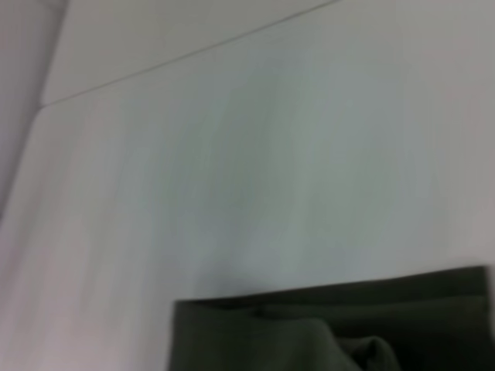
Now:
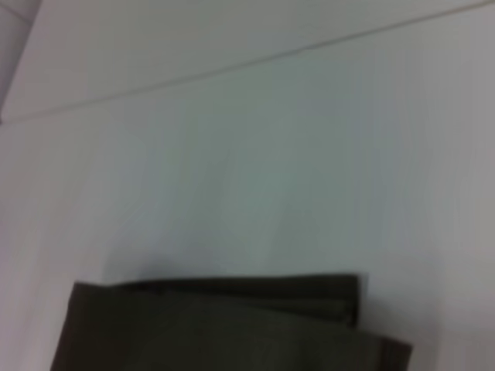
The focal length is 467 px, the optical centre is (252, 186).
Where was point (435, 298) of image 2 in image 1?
[366, 213]
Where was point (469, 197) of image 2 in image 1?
[394, 134]
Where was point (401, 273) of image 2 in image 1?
[344, 198]
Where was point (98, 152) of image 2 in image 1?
[122, 127]
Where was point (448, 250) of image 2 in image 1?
[377, 176]
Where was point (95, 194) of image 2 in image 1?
[120, 162]
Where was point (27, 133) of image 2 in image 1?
[64, 116]
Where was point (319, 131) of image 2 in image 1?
[289, 93]
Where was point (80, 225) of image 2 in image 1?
[110, 188]
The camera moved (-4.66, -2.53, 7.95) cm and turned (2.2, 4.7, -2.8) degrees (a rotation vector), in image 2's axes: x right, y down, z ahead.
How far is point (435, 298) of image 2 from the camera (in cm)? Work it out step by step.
Same point in image 1: (366, 213)
Lens distortion: small
Corrected for the turn = (366, 213) rotated by (-2.2, -4.7, 2.8) degrees = (325, 235)
Disparity in x = 325 - 435 = -110 px
Pixels from centre = 325 - 252 = 73 px
Depth = (focal length · move right - pixels from centre · move ahead) / disparity = (467 · (-4.66) - 73 · 7.95) / (-110) = (-2176.22 - 580.35) / (-110) = -2756.57 / (-110) = 25.1 cm
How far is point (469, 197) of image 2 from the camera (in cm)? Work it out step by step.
Same point in image 1: (394, 134)
Lens distortion: small
Corrected for the turn = (394, 134) rotated by (-2.2, -4.7, 2.8) degrees = (355, 159)
Disparity in x = 355 - 469 = -114 px
Pixels from centre = 355 - 252 = 103 px
Depth = (focal length · move right - pixels from centre · move ahead) / disparity = (467 · (-4.66) - 103 · 7.95) / (-114) = (-2176.22 - 818.85) / (-114) = -2995.07 / (-114) = 26.3 cm
